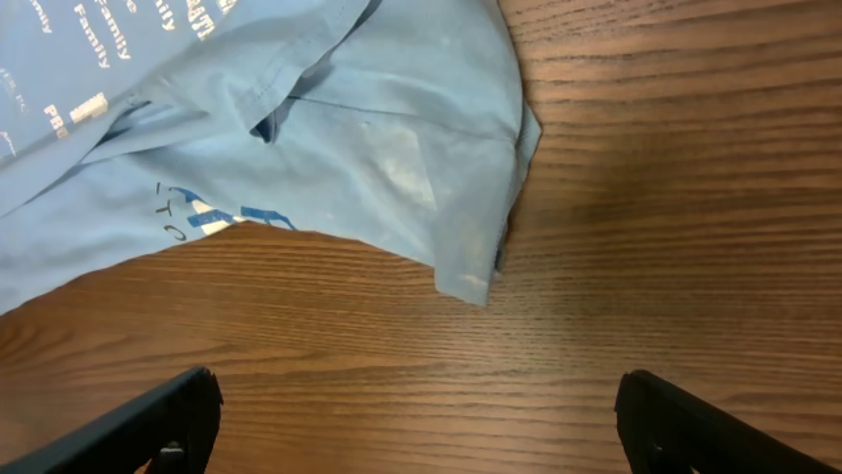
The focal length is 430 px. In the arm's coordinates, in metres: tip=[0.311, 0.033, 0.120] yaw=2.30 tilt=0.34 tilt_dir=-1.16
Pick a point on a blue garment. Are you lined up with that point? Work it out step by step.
Blue garment: at (361, 140)
Spot straight below the gripper: (497, 236)
Gap right in the picture ≈ -0.073 m
Gap up in the picture ≈ 0.040 m
Picture right, in the arm's axes = (cos(yaw), sin(yaw)) = (cos(2.30), sin(2.30)) = (-0.666, 0.746)
Picture up, in the arm's axes = (-sin(yaw), cos(yaw)) = (-0.746, -0.666)
Move = gap right · picture right + gap up · picture up = -0.073 · (-0.666, 0.746) + 0.040 · (-0.746, -0.666) = (0.019, -0.081) m
Goal = tip + move = (0.311, 0.033) + (0.019, -0.081) = (0.330, -0.048) m
Distance to move = √(0.019² + (-0.081)²) = 0.083 m
Lined up (within 0.02 m)? 0.083 ≥ 0.02, so no
